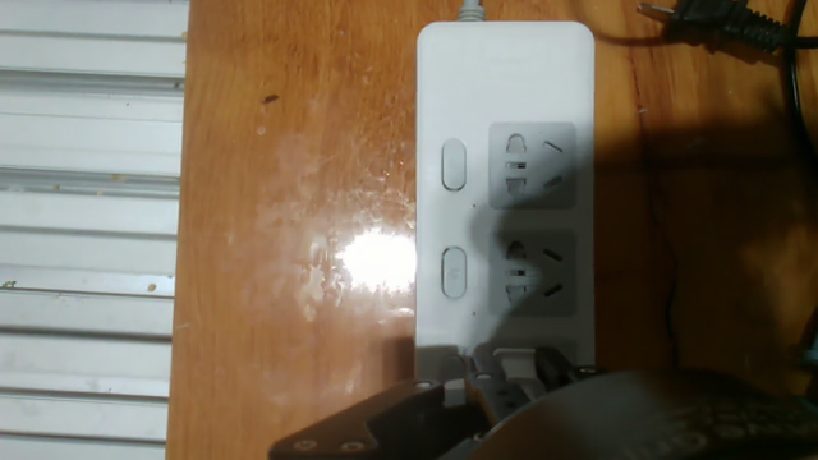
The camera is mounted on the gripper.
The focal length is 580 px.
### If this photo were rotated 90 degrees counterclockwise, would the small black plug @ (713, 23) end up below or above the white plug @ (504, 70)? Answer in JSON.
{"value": "above"}

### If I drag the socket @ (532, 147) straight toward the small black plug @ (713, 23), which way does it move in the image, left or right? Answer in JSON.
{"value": "right"}

